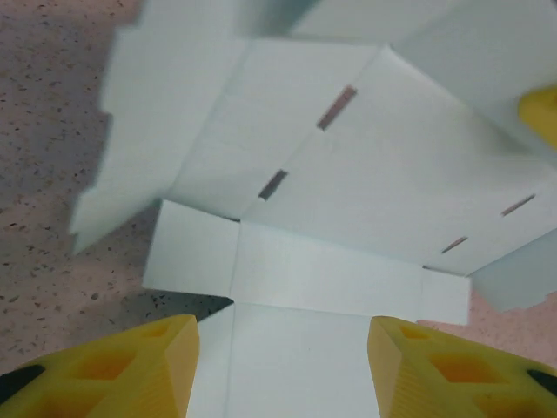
Judging by depth only, is the paper box seen at (348, 174) nearer to the viewer than point (379, 224)? Yes or no? yes
Quick one: depth of point (291, 333)? A rough figure will do. about 19 centimeters
Which of point (406, 351) and point (272, 105) is the camera farther from? point (272, 105)
